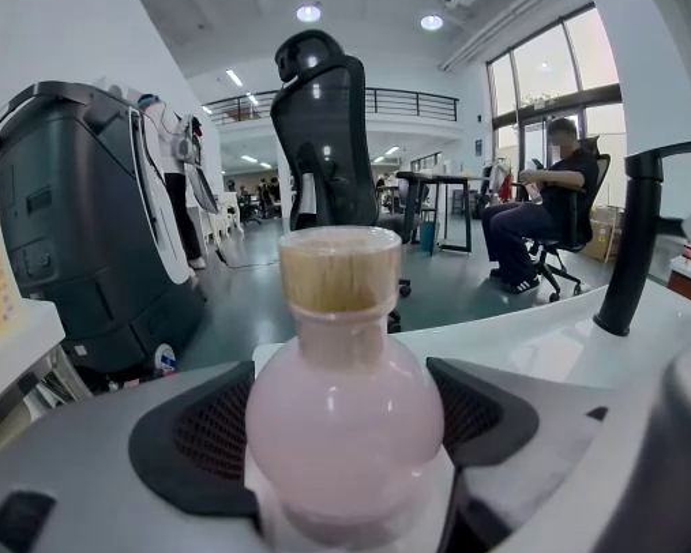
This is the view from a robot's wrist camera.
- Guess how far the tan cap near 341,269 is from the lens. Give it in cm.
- 4.7 cm
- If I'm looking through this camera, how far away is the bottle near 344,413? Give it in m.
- 0.052 m
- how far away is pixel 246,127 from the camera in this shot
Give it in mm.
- 4207 mm
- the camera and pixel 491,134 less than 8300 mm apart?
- Yes
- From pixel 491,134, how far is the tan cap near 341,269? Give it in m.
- 6.148 m
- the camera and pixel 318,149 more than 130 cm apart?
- No
